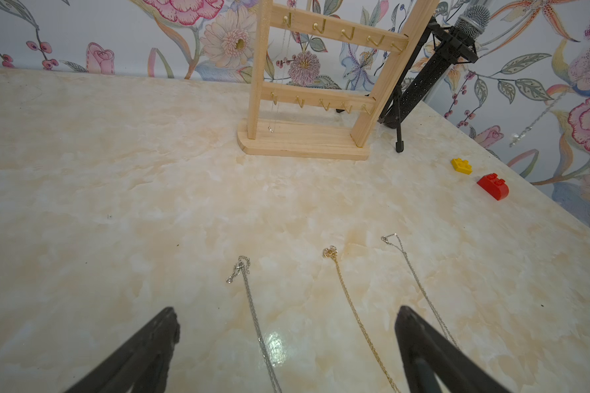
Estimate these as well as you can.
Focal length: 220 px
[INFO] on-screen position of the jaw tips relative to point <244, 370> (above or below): Above
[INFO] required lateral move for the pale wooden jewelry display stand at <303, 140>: Right
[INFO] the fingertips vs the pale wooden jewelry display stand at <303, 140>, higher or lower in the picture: Lower
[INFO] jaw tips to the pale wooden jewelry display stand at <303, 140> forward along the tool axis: 13 in
